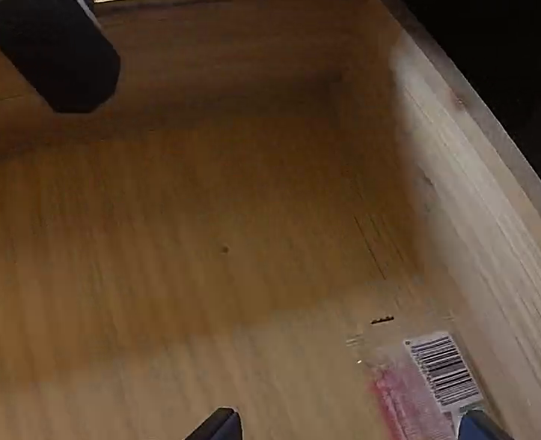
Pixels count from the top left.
Need to know if the spot at column 181, row 35 is further from the camera than the spot at column 14, row 42.
[A] Yes
[B] No
Answer:
A
If I'm looking through this camera, how far away is the spot at column 317, row 121?
[A] 252 millimeters
[B] 118 millimeters
Answer:
A
Range to the spot at column 146, row 64?
[A] 411 millimeters
[B] 220 millimeters
[C] 118 millimeters
Answer:
B
Determine the distance from the spot at column 181, row 35 to the spot at column 317, row 121.
[A] 27 millimeters
[B] 74 millimeters
[C] 122 millimeters
[D] 45 millimeters
Answer:
B
Please compute the straight-line distance between the spot at column 102, row 145 and the spot at column 319, row 73.
[A] 100 millimeters
[B] 172 millimeters
Answer:
A
I'd like the distance from the camera to the spot at column 319, row 73.
[A] 841 millimeters
[B] 248 millimeters
[C] 373 millimeters
[D] 560 millimeters
Answer:
B
